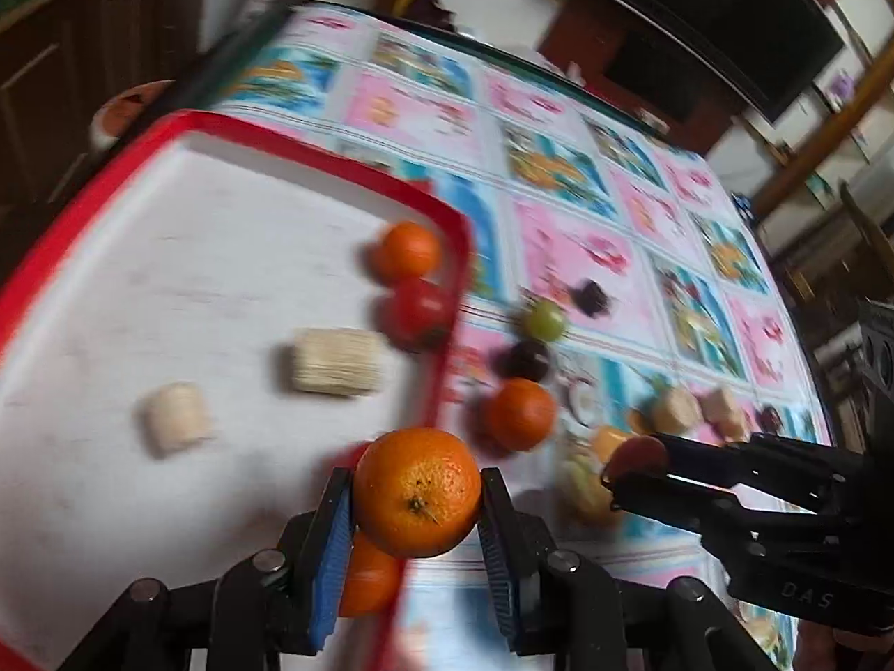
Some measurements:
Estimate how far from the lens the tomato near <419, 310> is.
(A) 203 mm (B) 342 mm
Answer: (A)
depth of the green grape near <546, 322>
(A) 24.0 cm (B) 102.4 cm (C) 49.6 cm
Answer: (A)
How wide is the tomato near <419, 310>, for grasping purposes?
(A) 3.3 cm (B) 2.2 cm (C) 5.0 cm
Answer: (A)
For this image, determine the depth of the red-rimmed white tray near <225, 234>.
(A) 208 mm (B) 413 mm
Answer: (A)
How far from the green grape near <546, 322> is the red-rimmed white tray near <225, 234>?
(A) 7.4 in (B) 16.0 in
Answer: (A)
